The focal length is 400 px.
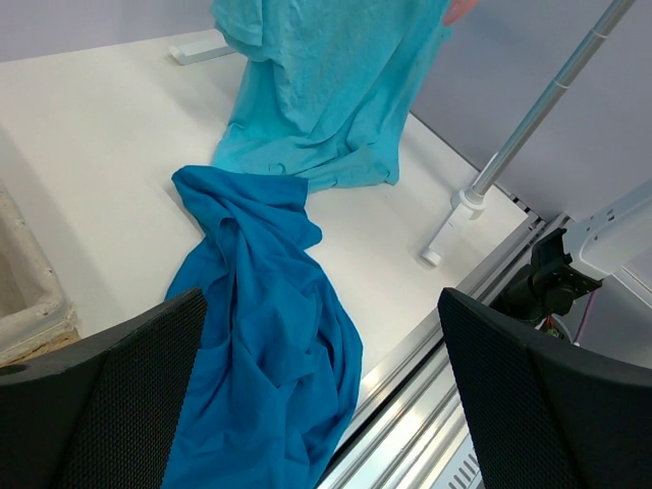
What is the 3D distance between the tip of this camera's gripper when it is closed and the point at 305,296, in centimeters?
30.6

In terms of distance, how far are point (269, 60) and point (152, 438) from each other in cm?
61.3

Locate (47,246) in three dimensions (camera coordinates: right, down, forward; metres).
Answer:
(-0.334, -0.003, 0.468)

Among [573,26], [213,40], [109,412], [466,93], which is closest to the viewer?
[109,412]

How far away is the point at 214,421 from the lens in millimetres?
371

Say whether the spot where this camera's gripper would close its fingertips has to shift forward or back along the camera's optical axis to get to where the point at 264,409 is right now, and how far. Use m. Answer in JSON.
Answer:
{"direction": "forward", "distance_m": 0.202}

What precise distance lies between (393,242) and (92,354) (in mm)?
564

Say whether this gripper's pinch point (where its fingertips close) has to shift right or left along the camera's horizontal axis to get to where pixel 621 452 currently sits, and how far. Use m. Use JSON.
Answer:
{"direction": "right", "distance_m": 0.048}

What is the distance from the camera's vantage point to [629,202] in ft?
1.43

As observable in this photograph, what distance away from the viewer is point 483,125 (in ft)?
2.74

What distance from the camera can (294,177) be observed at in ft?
1.91

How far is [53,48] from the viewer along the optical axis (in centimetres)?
63.8

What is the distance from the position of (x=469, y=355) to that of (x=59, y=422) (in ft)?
0.34

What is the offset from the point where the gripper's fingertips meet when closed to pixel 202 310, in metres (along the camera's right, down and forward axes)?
(-0.045, 0.004, 0.000)

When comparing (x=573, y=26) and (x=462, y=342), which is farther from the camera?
(x=573, y=26)

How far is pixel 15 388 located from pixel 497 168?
674mm

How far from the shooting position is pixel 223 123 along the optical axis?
66.7 centimetres

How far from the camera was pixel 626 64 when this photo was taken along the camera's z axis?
2.049 feet

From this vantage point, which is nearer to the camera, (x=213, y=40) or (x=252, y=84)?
(x=252, y=84)

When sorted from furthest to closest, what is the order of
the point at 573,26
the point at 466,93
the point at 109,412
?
the point at 466,93 > the point at 573,26 > the point at 109,412

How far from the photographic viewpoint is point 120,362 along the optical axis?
0.09 m

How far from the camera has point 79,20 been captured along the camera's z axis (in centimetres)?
63.6

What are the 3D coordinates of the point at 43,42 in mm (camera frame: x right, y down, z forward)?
(-450, -326, 622)

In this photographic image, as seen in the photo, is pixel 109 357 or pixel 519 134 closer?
pixel 109 357

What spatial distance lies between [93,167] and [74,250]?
0.14 m

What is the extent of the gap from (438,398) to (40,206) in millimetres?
557

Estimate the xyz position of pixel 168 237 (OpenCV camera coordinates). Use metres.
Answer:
(-0.208, -0.014, 0.519)
